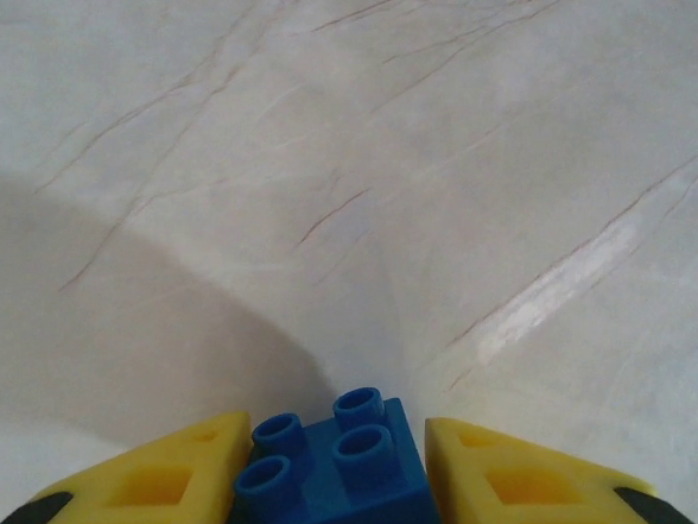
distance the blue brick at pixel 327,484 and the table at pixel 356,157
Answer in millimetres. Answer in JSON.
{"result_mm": 62}
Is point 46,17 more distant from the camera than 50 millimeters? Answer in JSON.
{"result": true}
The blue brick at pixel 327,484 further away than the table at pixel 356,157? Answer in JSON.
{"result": false}
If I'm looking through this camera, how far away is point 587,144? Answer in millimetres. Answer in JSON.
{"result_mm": 98}
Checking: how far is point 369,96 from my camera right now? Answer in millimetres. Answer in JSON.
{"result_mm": 96}
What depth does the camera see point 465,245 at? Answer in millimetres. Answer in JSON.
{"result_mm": 99}
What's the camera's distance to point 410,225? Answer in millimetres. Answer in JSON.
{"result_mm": 98}
